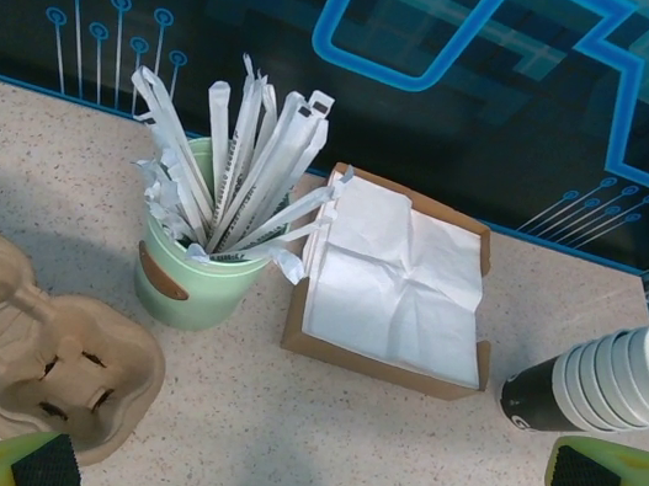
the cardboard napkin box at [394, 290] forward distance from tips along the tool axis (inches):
15.0
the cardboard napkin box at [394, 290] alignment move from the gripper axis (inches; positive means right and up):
[+3.5, -6.4]
